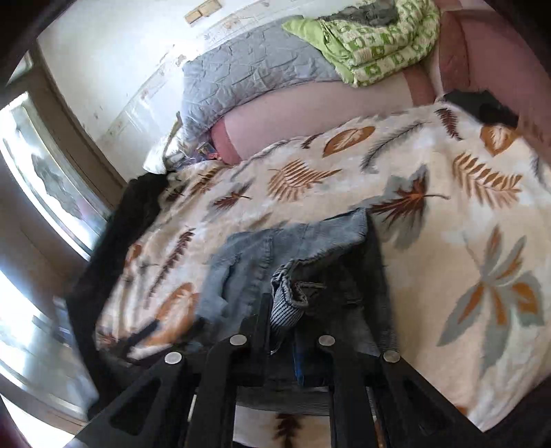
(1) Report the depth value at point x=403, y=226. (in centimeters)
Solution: 25.6 centimeters
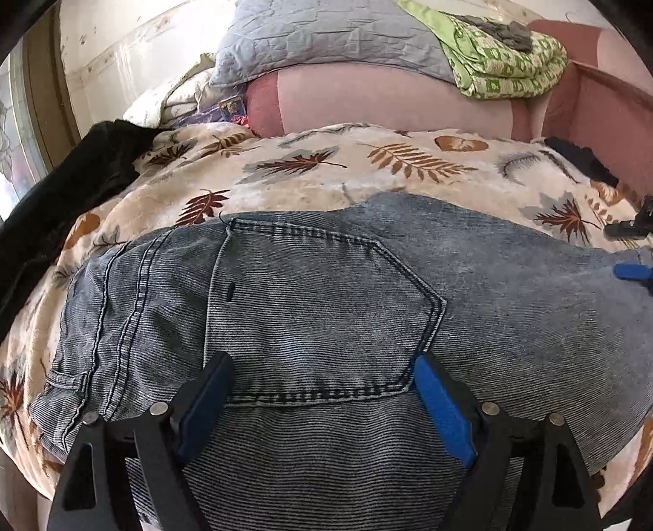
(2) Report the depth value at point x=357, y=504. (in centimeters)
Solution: 6.6 centimeters
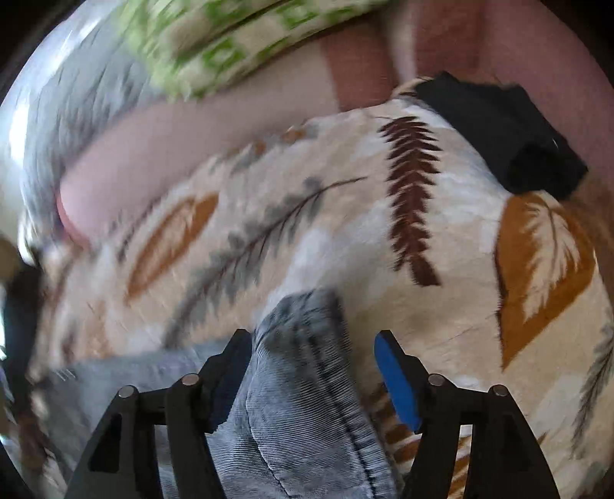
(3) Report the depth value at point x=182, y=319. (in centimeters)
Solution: 19.2 centimeters
